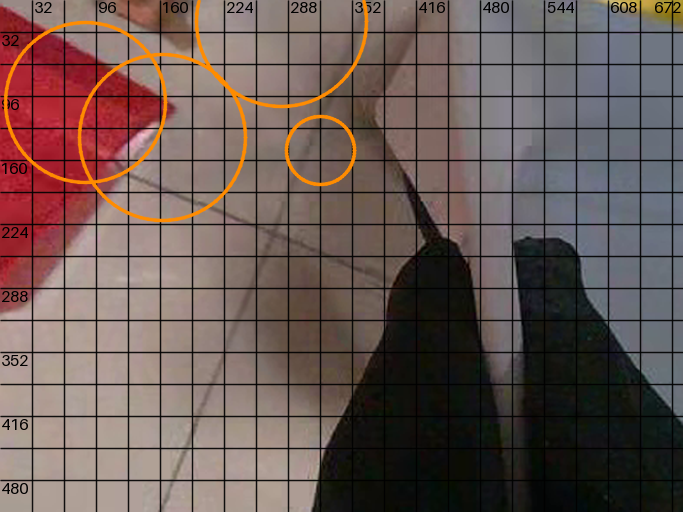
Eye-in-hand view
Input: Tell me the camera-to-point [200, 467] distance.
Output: ~64 centimetres
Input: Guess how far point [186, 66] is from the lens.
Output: ~63 centimetres
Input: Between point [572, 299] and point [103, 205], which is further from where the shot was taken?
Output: point [103, 205]
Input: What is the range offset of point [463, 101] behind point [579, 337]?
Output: ~3 centimetres
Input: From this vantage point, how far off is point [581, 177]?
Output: ~14 centimetres
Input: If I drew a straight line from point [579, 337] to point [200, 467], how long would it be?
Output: ~61 centimetres
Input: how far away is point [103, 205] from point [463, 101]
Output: ~59 centimetres
